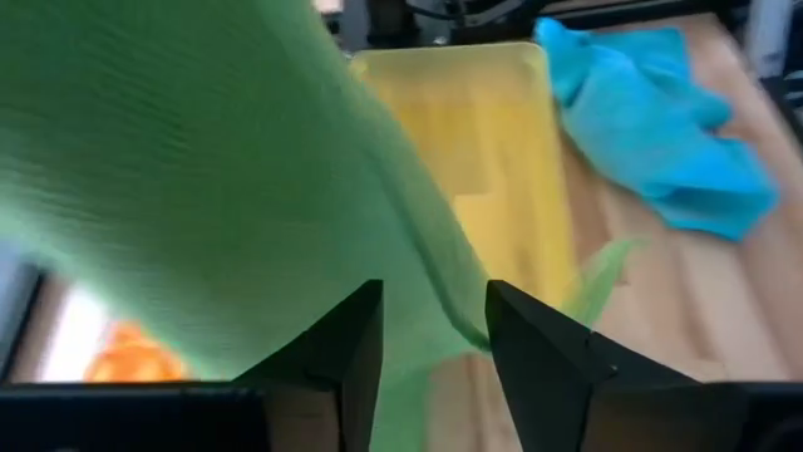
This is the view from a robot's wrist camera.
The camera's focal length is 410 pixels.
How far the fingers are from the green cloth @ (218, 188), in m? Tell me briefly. About 0.072 m.
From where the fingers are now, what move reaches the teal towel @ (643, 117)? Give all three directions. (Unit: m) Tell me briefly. Roughly 0.192 m right, 0.028 m up and 0.259 m forward.
